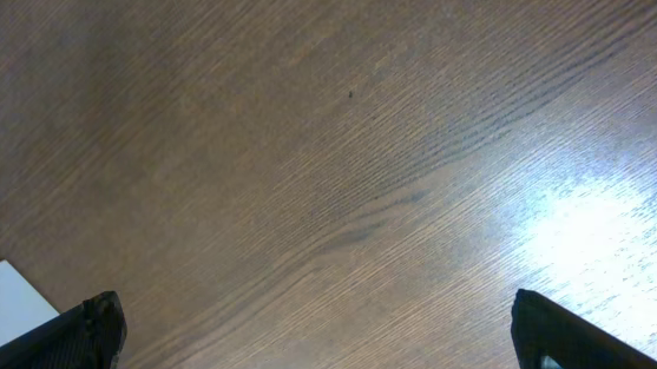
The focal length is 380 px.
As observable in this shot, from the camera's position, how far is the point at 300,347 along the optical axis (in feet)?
1.05

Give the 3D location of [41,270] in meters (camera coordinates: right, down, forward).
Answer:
(-0.243, 0.073, 0.311)

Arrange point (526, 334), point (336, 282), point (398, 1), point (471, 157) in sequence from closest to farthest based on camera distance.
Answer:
point (526, 334) → point (398, 1) → point (471, 157) → point (336, 282)

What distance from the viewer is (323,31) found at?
267 millimetres

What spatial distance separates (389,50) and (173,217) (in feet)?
0.68

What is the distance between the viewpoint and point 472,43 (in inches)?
10.51

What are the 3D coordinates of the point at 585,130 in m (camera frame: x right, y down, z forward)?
(0.181, -0.039, 0.277)

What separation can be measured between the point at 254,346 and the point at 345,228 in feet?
0.42

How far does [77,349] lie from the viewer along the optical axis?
75mm

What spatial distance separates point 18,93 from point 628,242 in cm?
47.7

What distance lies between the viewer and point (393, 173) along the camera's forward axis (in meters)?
0.29

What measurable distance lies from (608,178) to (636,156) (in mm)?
24

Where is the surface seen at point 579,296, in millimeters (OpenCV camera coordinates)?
(192, 86, 304)

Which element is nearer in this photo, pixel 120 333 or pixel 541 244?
pixel 120 333

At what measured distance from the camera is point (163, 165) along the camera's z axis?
29.0 cm

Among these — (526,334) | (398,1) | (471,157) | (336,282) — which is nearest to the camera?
(526,334)

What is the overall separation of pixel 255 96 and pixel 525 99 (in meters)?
0.19

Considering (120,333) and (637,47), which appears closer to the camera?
(120,333)

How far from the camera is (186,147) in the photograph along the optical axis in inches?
11.28

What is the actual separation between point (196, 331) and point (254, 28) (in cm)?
24.8

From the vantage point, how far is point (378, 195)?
29.1 cm

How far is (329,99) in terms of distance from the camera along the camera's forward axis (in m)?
0.28

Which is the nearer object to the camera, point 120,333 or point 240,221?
point 120,333
